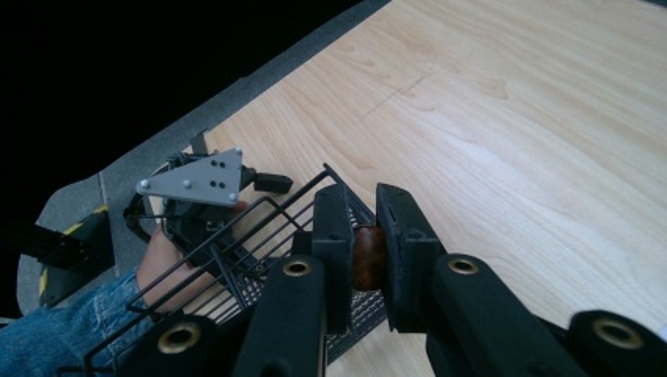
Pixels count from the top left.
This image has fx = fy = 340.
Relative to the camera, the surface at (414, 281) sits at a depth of three inches.
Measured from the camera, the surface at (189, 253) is twelve inches away.
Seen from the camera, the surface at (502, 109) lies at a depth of fourteen inches.
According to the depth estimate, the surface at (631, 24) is fourteen inches from the camera.
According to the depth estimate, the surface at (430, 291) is three inches from the camera.
